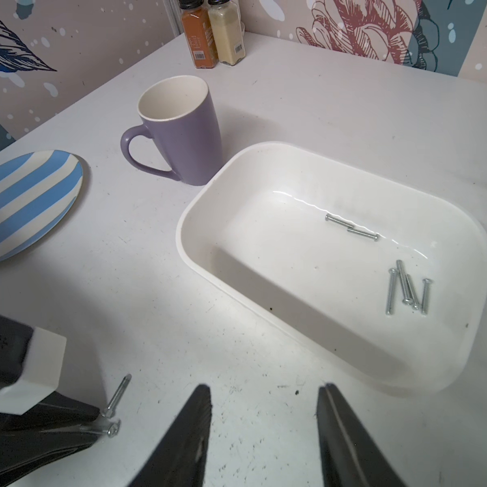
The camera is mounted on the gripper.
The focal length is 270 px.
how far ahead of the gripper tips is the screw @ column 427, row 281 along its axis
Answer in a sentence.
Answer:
Measured along the approach axis, the fingertips are short of the screw @ column 427, row 281 by 15.4 cm.
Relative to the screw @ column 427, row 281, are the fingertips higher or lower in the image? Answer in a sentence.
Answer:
In the image, the fingertips appear lower than the screw @ column 427, row 281.
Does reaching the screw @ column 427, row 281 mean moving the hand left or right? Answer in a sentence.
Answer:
With the gripper as reference, the screw @ column 427, row 281 sits to the right.
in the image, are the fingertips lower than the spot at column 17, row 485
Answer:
No.
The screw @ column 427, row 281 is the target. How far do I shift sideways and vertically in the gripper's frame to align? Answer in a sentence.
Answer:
In the gripper's own frame, pointing the fingers straight at the screw @ column 427, row 281 calls for a shift of 15.5 cm right and 5.9 cm down.
